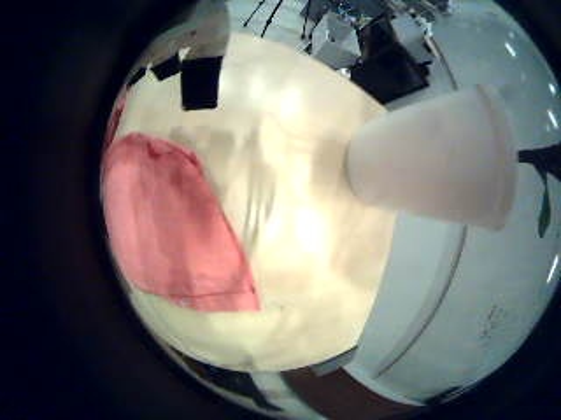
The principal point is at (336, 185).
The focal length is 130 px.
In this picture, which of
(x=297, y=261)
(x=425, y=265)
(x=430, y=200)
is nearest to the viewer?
(x=430, y=200)

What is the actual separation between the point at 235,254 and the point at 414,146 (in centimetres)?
23.2

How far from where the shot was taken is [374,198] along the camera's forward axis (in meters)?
0.185

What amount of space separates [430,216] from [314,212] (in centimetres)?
15.1

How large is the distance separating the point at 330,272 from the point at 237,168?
0.693 ft

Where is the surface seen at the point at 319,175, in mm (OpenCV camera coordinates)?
(-24, -13, 187)

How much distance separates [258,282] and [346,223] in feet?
0.533

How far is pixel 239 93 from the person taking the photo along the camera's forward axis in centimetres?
11.7

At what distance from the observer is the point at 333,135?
0.199 metres

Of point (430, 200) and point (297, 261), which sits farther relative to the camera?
point (297, 261)

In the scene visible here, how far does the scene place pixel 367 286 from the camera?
0.857 ft

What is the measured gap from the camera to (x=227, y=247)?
0.113 meters

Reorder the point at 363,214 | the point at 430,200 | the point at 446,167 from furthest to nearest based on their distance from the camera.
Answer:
the point at 363,214 → the point at 430,200 → the point at 446,167

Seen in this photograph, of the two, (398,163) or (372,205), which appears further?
(372,205)

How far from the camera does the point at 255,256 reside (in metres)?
0.136

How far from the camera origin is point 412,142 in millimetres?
118

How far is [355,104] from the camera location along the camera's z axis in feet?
0.732

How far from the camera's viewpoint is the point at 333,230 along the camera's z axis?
20.3 cm

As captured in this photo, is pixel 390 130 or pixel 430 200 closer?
pixel 430 200

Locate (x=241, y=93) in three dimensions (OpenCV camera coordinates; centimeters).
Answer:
(-11.9, -11.4, 11.8)

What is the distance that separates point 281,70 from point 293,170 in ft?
0.499

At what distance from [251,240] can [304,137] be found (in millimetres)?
150

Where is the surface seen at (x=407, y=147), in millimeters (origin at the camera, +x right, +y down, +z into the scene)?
(73, -38, 123)
